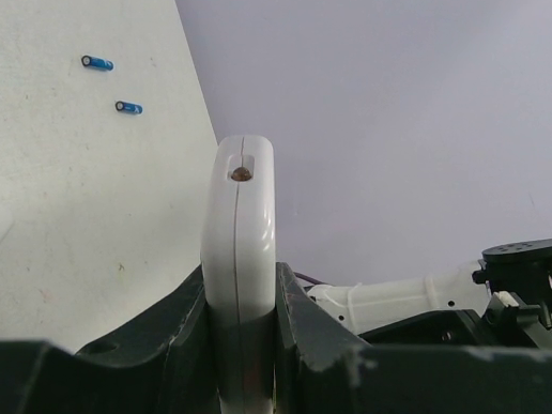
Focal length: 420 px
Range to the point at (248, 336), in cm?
10.5
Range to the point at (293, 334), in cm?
8.2
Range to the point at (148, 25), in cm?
58.8
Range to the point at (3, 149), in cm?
28.6
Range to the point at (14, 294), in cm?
26.5
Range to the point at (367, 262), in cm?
83.5
